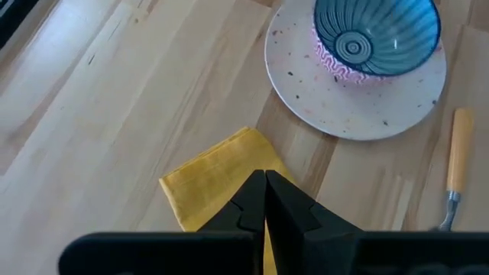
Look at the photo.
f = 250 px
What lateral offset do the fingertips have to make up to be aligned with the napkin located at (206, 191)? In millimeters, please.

Just about 50mm to the left.

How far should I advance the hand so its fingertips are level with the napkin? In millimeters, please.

The napkin is 114mm ahead.

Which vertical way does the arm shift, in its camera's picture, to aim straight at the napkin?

Down from the camera's view.

